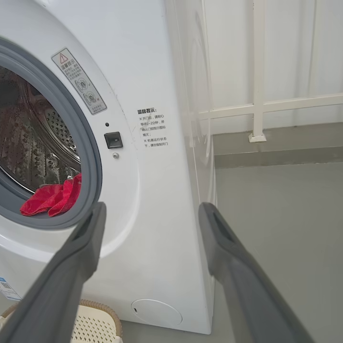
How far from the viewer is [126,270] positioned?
16.08 inches

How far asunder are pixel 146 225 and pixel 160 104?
17.9 cm

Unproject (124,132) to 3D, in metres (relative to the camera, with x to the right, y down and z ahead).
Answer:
(-0.060, -0.049, 0.291)

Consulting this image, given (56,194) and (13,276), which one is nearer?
(56,194)

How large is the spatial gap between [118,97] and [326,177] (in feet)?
2.942

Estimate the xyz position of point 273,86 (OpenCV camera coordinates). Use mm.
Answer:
(403, -339, 969)

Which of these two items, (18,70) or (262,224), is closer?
(18,70)

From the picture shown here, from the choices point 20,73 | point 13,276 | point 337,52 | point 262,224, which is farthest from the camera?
point 337,52

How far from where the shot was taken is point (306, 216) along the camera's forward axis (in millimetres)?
751

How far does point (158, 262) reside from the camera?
380 mm

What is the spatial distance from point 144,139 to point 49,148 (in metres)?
0.535

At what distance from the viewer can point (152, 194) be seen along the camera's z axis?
31.1cm

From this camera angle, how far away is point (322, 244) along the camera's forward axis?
0.655 metres

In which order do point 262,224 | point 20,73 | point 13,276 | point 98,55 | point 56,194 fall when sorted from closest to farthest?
point 98,55, point 20,73, point 56,194, point 13,276, point 262,224

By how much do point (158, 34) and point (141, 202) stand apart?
0.203 meters

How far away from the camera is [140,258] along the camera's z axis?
0.383m

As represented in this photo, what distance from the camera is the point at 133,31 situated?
218 millimetres

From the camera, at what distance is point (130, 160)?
0.311 meters

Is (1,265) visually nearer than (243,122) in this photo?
Yes

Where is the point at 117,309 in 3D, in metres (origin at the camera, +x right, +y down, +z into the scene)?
(-0.115, 0.295, 0.487)

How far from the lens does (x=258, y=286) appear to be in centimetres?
6.5

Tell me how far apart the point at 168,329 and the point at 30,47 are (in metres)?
0.573

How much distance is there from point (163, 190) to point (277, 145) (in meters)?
0.833
